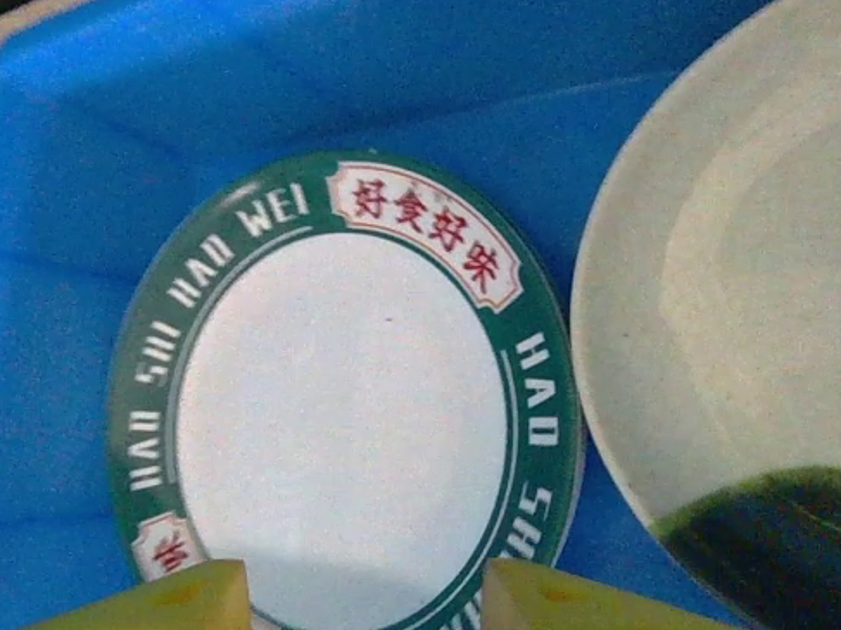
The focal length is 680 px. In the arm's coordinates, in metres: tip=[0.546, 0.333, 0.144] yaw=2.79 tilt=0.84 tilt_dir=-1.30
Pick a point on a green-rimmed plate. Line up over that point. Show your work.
Green-rimmed plate: at (346, 404)
Going straight down, the gripper lands at: (575, 535)
Offset right in the image ≈ -0.081 m
Offset up in the image ≈ 0.041 m
Image right, in the arm's axes = (cos(yaw), sin(yaw)) = (cos(2.79), sin(2.79)) = (-0.939, 0.344)
Image up, in the arm's axes = (-sin(yaw), cos(yaw)) = (-0.344, -0.939)
Move = offset right · image right + offset up · image up = -0.081 · (-0.939, 0.344) + 0.041 · (-0.344, -0.939) = (0.062, -0.066) m
Target = tip + move = (0.546, 0.333) + (0.062, -0.066) = (0.608, 0.267) m
Distance to move = √(0.062² + (-0.066)²) = 0.091 m
Lined up already (within 0.02 m)? 0.091 ≥ 0.02, so no
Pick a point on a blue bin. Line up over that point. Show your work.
Blue bin: at (499, 52)
Going straight down, the gripper lands at: (575, 535)
Offset right in the image ≈ -0.007 m
Offset up in the image ≈ 0.134 m
Image right, in the arm's axes = (cos(yaw), sin(yaw)) = (cos(2.79), sin(2.79)) = (-0.939, 0.344)
Image up, in the arm's axes = (-sin(yaw), cos(yaw)) = (-0.344, -0.939)
Move = offset right · image right + offset up · image up = -0.007 · (-0.939, 0.344) + 0.134 · (-0.344, -0.939) = (-0.040, -0.128) m
Target = tip + move = (0.546, 0.333) + (-0.040, -0.128) = (0.506, 0.205) m
Distance to move = √((-0.040)² + (-0.128)²) = 0.134 m
Lined up already (within 0.02 m)? 0.134 ≥ 0.02, so no
